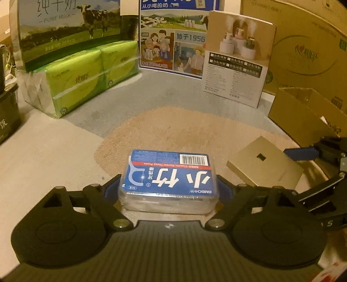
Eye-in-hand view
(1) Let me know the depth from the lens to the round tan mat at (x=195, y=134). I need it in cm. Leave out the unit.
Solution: 22.5
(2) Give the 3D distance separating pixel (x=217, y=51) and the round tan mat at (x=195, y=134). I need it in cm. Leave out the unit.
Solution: 18.0
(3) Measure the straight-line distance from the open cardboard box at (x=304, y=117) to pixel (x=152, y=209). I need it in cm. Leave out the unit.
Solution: 26.0
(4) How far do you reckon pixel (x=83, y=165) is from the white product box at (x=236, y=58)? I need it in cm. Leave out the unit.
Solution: 30.8
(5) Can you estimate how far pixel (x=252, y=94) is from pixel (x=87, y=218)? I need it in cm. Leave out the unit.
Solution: 32.9
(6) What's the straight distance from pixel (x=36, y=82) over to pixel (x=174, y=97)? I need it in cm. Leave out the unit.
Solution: 26.7
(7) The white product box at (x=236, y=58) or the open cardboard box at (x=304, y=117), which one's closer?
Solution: open cardboard box
